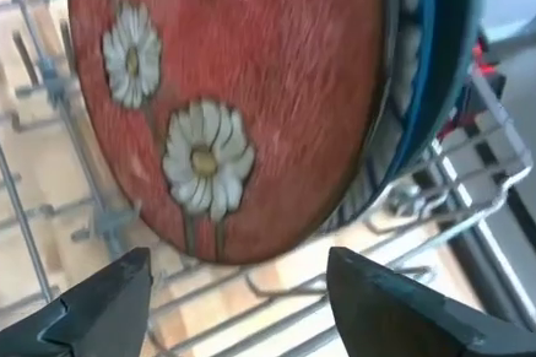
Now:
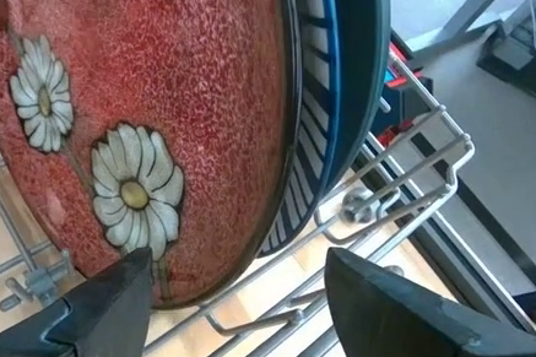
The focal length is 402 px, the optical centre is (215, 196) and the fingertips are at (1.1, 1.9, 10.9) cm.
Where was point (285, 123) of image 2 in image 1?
[361, 133]
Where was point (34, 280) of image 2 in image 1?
[102, 220]
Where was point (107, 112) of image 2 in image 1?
[192, 83]
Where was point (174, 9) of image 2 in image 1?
[277, 6]
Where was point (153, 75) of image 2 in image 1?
[245, 60]
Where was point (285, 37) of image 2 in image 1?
[377, 61]
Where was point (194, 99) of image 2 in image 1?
[279, 90]
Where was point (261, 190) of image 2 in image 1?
[326, 184]
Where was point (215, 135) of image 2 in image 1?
[292, 127]
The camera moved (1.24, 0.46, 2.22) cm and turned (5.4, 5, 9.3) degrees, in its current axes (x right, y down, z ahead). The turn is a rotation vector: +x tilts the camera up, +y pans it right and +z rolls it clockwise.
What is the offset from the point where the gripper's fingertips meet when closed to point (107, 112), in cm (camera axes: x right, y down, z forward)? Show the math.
Same point in image 1: (192, 83)
Lens distortion: small
With the camera's turn undone = (192, 83) rotated by (-5.4, -5, -9.3) degrees = (143, 130)
Disparity in x = 143 - 107 = 36 px
Pixels from centre = 143 - 215 = -72 px
Depth = (focal length × move right - pixels from centre × move ahead) / disparity = (402 × 1.24 - (-72) × 2.22) / 36 = (498.48 - (-159.84)) / 36 = 658.32 / 36 = 18.3 cm
Right of the camera = (x - centre x) × depth / focal length = (107 - 215) × 18.3 / 402 = -4.9 cm
Down from the camera = (y - centre y) × depth / focal length = (112 - 196) × 18.3 / 402 = -3.8 cm
Offset = (right, down, depth) - fingertips = (-4.9, -3.8, 18.3) - (1.1, 1.9, 10.9) = (-6.0, -5.7, 7.4) cm
If I closed now, would that point be between the fingertips? no
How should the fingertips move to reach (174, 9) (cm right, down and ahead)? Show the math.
Same point in image 1: (277, 6)
Lens distortion: small
With the camera's turn undone = (277, 6) rotated by (-5.4, -5, -9.3) degrees = (213, 47)
Disparity in x = 213 - 174 = 39 px
Pixels from centre = 213 - 215 = -2 px
Depth = (focal length × move right - pixels from centre × move ahead) / disparity = (402 × 1.24 - (-2) × 2.22) / 39 = (498.48 - (-4.44)) / 39 = 502.92 / 39 = 12.9 cm
Right of the camera = (x - centre x) × depth / focal length = (174 - 215) × 12.9 / 402 = -1.3 cm
Down from the camera = (y - centre y) × depth / focal length = (9 - 196) × 12.9 / 402 = -6.0 cm
Offset = (right, down, depth) - fingertips = (-1.3, -6.0, 12.9) - (1.1, 1.9, 10.9) = (-2.4, -7.9, 2.0) cm
If I closed now, would that point be between the fingertips? no
